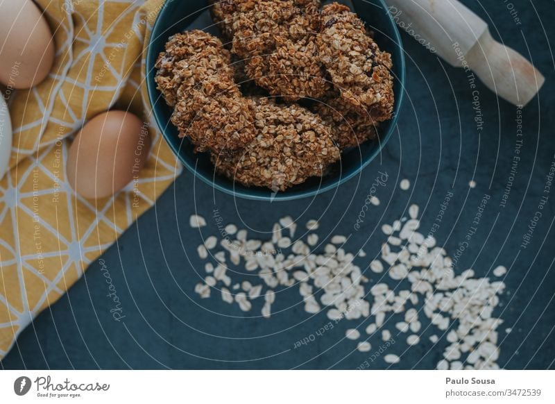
Operator: How wide is the brown egg at (107, 154) from the gripper's point of view?
Robot: Approx. 1.7in
Operator: What would a ruler say the rolling pin handle at (504, 70) is, lengthwise?
Robot: Approx. 1.9in
Operator: How wide is the rolling pin handle at (504, 70), so I know how far to open the claw?
Robot: Approx. 1.1in
